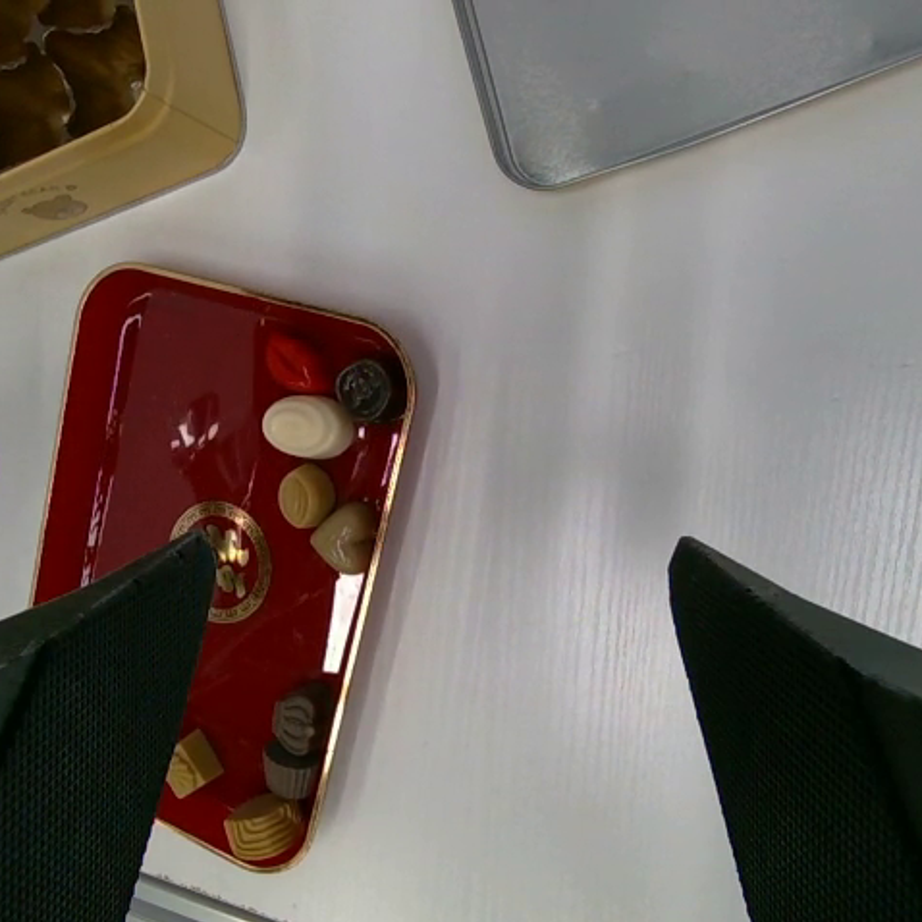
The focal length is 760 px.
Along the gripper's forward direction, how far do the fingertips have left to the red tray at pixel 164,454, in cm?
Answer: 14.1 cm
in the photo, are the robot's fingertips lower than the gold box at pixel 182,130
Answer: yes
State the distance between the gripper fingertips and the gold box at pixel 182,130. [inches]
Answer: 8.9 in
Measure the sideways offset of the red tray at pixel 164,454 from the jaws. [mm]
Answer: 129 mm to the left
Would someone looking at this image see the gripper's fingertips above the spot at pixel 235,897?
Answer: yes
